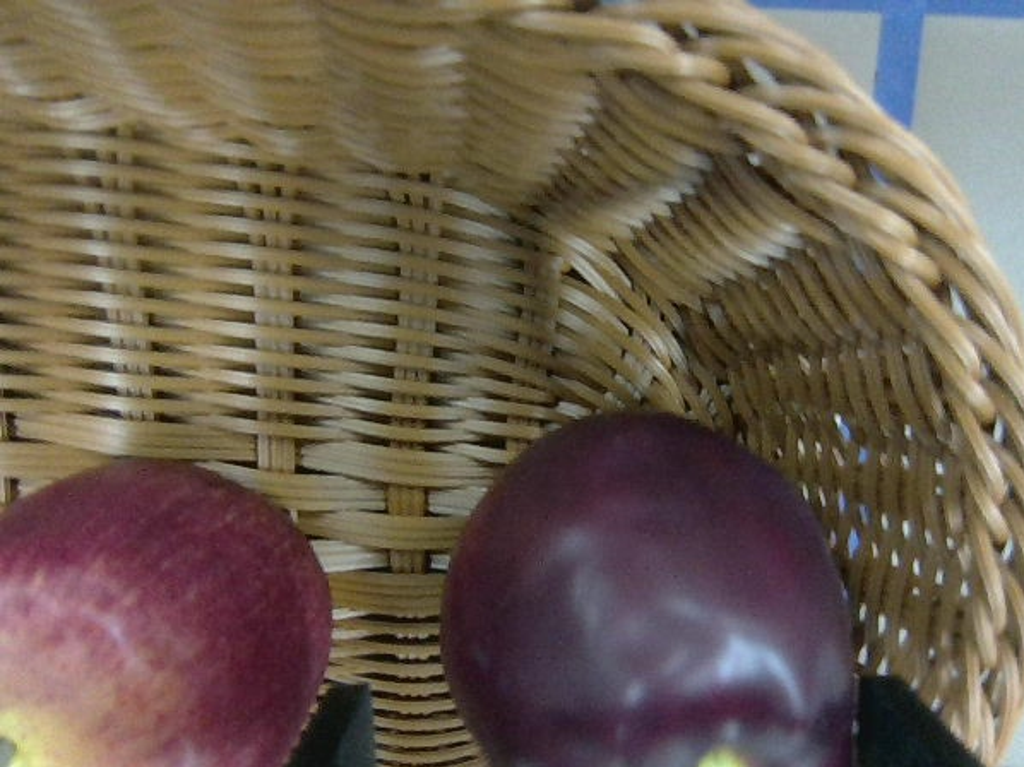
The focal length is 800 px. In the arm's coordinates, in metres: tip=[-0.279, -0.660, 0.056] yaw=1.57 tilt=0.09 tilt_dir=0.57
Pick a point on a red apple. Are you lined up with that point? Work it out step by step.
Red apple: pixel (165, 598)
Where the gripper would land: (610, 697)
Error right in the picture ≈ -0.077 m
Error up in the picture ≈ 0.033 m
Picture right, in the arm's axes = (cos(yaw), sin(yaw)) = (cos(1.57), sin(1.57)) = (0.001, 1.000)
Picture up, in the arm's axes = (-sin(yaw), cos(yaw)) = (-1.000, 0.001)
Move = error right × picture right + error up × picture up = -0.077 × (0.001, 1.000) + 0.033 × (-1.000, 0.001) = (-0.033, -0.077) m
Goal = tip + move = (-0.279, -0.660) + (-0.033, -0.077) = (-0.312, -0.737) m
Length of the move = √((-0.033)² + (-0.077)²) = 0.084 m
Lined up (within 0.02 m)? 0.084 ≥ 0.02, so no
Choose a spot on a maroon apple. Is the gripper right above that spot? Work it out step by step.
Maroon apple: pixel (648, 620)
Where the gripper would land: (610, 697)
Error right in the picture ≈ 0.003 m
Error up in the picture ≈ 0.029 m
Picture right, in the arm's axes = (cos(yaw), sin(yaw)) = (cos(1.57), sin(1.57)) = (0.001, 1.000)
Picture up, in the arm's axes = (-sin(yaw), cos(yaw)) = (-1.000, 0.001)
Move = error right × picture right + error up × picture up = 0.003 × (0.001, 1.000) + 0.029 × (-1.000, 0.001) = (-0.029, 0.003) m
Goal = tip + move = (-0.279, -0.660) + (-0.029, 0.003) = (-0.308, -0.657) m
Length of the move = √((-0.029)² + 0.003²) = 0.029 m
Lined up (within 0.02 m)? 0.029 ≥ 0.02, so no
